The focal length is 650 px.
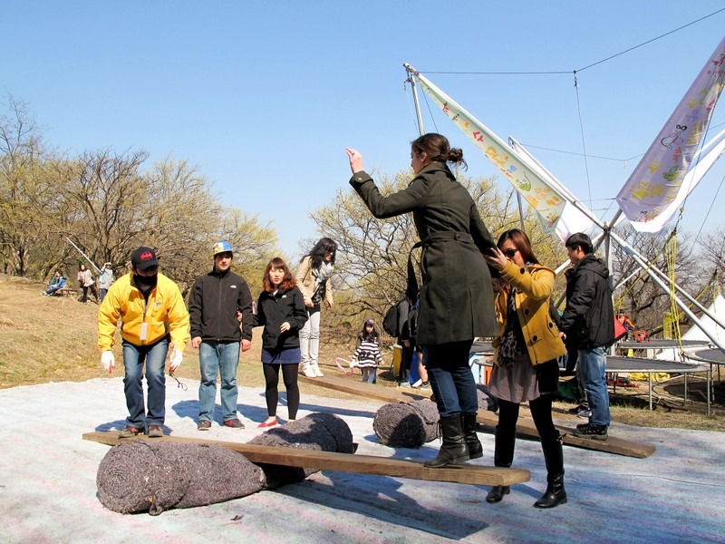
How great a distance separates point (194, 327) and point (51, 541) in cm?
368

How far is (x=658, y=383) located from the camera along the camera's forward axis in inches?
593

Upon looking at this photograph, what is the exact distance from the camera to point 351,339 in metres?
30.8

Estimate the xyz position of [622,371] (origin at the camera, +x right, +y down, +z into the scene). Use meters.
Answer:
(4.05, 1.55, 10.19)

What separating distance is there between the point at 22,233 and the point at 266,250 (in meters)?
14.4

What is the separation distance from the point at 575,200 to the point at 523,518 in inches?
489

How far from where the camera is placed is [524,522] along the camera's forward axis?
3.97 m

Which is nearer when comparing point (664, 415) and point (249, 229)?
point (664, 415)

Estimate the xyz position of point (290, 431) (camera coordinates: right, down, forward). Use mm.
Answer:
(-600, 1324, 5441)

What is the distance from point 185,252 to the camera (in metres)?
35.8

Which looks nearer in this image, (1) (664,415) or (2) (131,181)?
(1) (664,415)

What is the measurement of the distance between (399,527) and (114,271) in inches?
1330

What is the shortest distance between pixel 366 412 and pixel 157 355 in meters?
3.37

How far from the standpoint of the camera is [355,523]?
3980mm

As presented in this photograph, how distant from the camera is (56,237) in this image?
116 feet

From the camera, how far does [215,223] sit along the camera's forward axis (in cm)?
3816

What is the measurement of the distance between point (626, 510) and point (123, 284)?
4.60 meters

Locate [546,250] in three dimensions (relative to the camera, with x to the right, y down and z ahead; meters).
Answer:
(8.70, -1.01, 30.98)

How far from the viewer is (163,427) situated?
23.0ft

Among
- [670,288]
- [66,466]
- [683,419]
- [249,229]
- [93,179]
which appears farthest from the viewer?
[249,229]

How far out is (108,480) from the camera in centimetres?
420

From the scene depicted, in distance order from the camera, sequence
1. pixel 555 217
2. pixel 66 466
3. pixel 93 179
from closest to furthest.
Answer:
pixel 66 466 → pixel 555 217 → pixel 93 179

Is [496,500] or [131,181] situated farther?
[131,181]
